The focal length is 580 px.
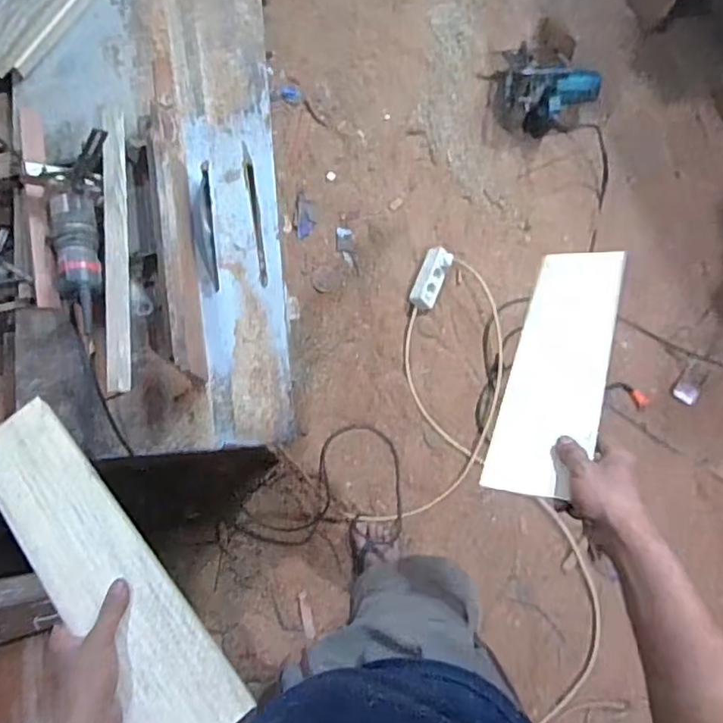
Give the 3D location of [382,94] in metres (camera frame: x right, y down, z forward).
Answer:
(0.046, -0.763, 1.775)

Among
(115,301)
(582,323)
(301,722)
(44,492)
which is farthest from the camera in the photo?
(115,301)

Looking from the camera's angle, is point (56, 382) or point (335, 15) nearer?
point (56, 382)

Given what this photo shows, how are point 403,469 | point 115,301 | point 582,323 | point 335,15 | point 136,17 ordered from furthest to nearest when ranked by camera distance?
point 335,15 > point 403,469 > point 136,17 > point 115,301 > point 582,323

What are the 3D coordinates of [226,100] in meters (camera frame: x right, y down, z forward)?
(-0.262, -0.491, 1.124)

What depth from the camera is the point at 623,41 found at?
176.7cm

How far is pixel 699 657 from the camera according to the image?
18.87 inches

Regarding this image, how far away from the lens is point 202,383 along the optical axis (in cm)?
100.2

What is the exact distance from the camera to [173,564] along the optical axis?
4.542 feet

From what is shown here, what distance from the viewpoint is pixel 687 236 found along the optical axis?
1.607 meters

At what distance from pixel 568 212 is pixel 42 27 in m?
1.332

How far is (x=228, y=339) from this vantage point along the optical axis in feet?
3.352

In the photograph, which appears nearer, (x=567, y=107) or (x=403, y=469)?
(x=403, y=469)

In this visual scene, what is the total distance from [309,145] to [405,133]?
0.899 ft

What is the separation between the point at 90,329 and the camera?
37.54 inches

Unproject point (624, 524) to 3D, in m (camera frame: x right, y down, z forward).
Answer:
(0.237, 0.152, 0.560)

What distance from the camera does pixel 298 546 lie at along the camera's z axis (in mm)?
1426

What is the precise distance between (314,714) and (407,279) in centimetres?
125.8

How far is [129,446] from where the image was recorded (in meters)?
0.969

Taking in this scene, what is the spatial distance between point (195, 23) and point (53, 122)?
0.336 meters

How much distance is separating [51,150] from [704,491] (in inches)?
64.91

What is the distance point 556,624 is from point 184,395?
3.505 feet

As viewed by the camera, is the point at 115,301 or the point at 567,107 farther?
the point at 567,107
